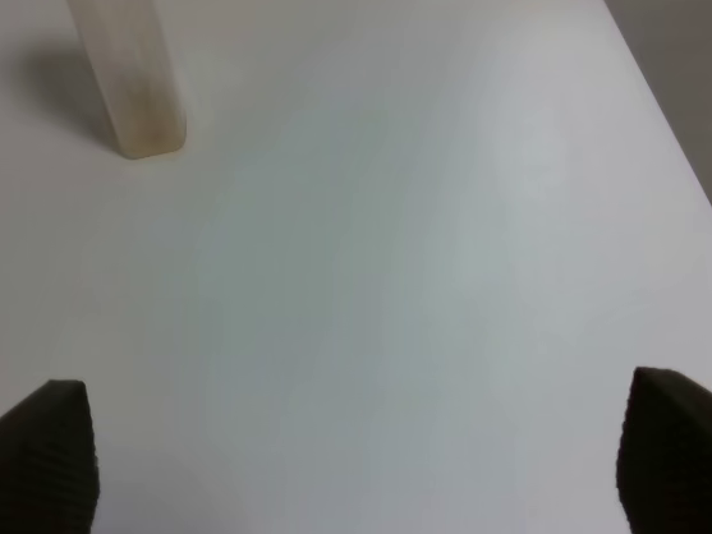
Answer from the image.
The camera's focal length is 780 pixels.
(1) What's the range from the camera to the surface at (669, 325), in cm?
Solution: 37.7
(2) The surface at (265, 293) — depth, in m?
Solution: 0.373
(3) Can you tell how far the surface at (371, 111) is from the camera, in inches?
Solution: 17.9
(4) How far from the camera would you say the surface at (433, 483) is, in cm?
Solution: 32.2
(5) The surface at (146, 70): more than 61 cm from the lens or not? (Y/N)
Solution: N
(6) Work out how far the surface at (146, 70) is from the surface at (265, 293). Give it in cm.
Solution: 12.4
